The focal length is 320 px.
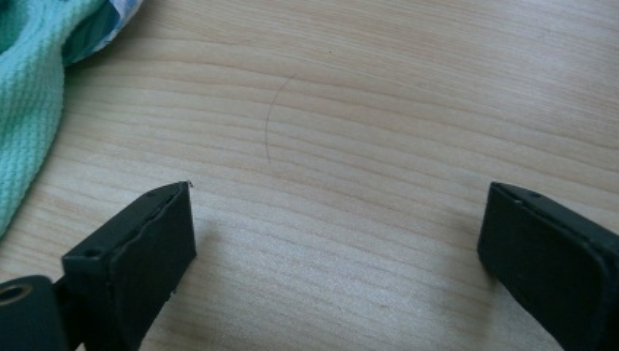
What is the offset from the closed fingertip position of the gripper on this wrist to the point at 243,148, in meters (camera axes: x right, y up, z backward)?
(-0.032, 0.016, -0.002)

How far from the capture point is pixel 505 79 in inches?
5.06

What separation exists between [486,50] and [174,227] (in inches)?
5.55

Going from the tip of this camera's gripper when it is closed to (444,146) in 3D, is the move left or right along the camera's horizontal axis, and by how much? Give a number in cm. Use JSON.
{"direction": "right", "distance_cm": 4.0}

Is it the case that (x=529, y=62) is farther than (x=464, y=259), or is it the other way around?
(x=529, y=62)

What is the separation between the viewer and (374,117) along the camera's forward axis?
4.72 inches

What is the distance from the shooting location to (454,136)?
0.12 m

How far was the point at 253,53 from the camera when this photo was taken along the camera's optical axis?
0.14 meters

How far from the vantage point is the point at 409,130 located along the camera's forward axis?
117mm

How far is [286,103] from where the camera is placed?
0.405 ft

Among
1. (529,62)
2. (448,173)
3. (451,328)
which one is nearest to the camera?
(451,328)

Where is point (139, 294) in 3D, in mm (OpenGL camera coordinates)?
(-33, -23, -62)

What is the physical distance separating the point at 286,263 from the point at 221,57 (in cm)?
9.2

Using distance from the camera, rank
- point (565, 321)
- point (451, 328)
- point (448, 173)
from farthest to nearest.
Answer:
point (448, 173) → point (451, 328) → point (565, 321)

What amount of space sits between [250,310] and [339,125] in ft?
0.23

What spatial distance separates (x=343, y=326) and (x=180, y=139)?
84 mm

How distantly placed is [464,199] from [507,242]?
0.03 m

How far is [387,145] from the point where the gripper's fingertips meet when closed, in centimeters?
2.6

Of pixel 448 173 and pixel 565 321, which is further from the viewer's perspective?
pixel 448 173

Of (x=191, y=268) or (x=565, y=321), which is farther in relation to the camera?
(x=191, y=268)

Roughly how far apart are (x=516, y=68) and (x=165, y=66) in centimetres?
14.7

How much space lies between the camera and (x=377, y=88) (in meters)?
0.13

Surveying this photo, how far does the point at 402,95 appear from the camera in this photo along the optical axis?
12.5cm

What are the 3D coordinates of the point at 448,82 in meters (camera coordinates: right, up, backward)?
(0.057, 0.037, -0.128)

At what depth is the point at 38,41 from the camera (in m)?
0.11

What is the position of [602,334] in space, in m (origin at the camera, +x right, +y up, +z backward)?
(0.050, -0.027, -0.054)

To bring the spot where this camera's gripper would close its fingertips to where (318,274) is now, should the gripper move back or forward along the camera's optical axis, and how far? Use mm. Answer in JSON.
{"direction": "back", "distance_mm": 19}
